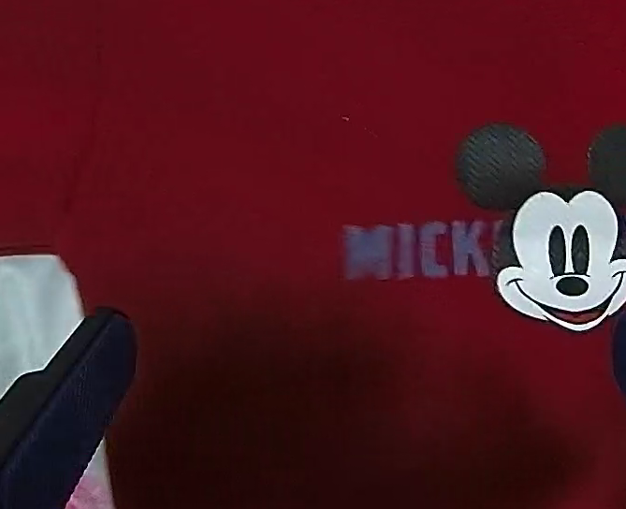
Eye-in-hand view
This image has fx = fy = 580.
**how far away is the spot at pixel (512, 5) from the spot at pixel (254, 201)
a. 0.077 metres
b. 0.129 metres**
b

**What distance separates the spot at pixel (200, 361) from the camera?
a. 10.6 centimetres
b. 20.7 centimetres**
b

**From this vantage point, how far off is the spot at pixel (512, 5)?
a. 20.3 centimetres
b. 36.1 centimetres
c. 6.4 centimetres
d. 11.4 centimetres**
a

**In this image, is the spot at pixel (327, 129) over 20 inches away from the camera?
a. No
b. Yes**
a

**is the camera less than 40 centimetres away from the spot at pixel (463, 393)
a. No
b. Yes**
b

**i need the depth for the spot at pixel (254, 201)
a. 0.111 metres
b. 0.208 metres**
b

